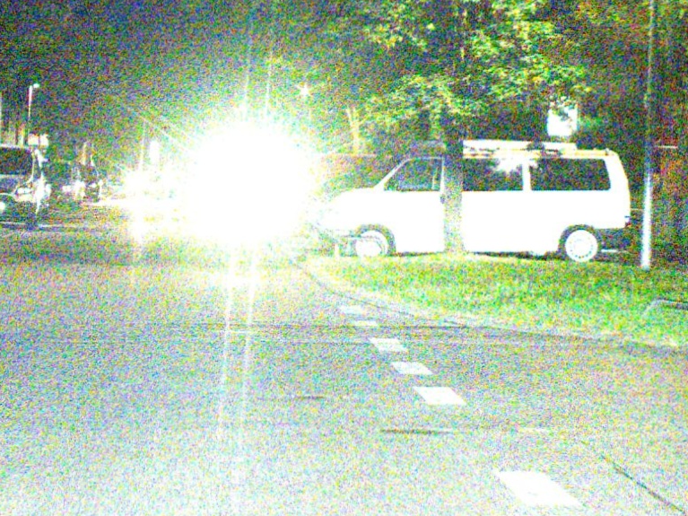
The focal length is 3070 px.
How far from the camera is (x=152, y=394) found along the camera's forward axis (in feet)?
66.6

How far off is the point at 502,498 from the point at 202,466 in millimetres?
1878

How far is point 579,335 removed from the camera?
28.1 m

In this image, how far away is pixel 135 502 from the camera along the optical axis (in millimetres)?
13831

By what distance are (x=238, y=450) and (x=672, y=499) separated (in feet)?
9.88

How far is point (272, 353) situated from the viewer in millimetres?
25170

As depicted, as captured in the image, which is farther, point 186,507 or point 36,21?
point 36,21

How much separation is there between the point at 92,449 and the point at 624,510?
3.72 m

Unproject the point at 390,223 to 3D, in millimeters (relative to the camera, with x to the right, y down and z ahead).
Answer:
(743, -550, 48845)

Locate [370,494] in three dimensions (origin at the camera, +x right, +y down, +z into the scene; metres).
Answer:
(0.12, 1.10, 14.39)

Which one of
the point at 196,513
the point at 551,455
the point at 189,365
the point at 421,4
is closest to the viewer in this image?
the point at 196,513

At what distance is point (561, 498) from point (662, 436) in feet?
11.8

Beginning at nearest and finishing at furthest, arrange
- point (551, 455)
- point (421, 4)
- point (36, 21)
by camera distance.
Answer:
1. point (551, 455)
2. point (421, 4)
3. point (36, 21)

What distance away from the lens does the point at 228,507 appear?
1367 centimetres

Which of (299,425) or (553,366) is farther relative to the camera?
(553,366)

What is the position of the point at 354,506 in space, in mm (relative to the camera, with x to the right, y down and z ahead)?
(49, 1104, 13761)

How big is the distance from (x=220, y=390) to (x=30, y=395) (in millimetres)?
1483

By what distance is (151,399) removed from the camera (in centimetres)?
2005

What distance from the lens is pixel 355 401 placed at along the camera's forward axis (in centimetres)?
2006

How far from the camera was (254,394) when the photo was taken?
20.4 meters

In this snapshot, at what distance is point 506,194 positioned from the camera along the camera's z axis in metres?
48.8

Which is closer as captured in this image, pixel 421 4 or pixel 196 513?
pixel 196 513

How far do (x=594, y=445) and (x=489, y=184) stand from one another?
30.1 m
